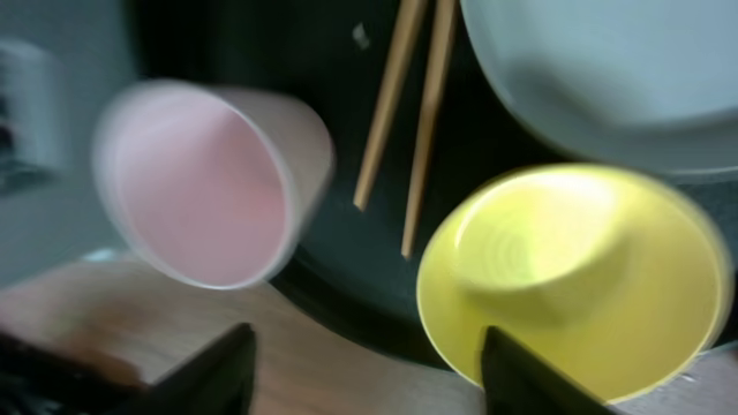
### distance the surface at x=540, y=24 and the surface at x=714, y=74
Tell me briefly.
The straight-line distance between the surface at x=540, y=24 and the surface at x=714, y=74 is 7.4 centimetres.

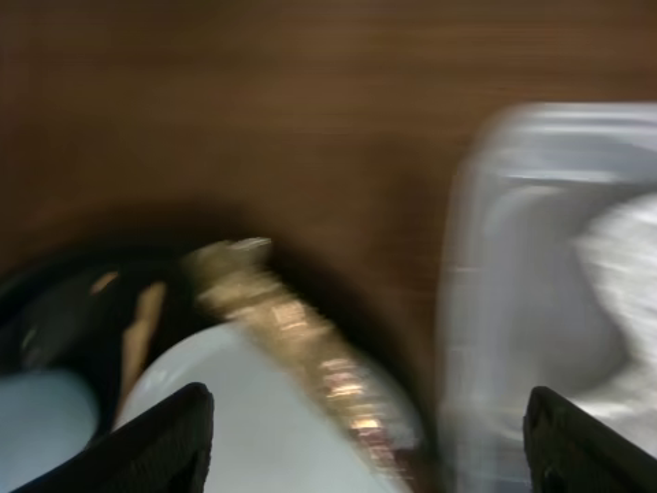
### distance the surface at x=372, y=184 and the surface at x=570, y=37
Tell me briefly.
The straight-line distance between the surface at x=372, y=184 and the surface at x=570, y=37 is 14.0 centimetres.

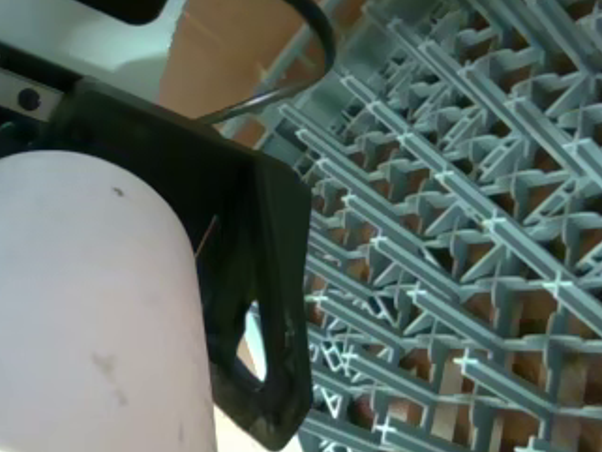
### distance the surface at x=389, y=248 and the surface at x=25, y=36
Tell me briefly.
The straight-line distance between the surface at x=389, y=248 and the surface at x=25, y=36 is 29.0 centimetres.

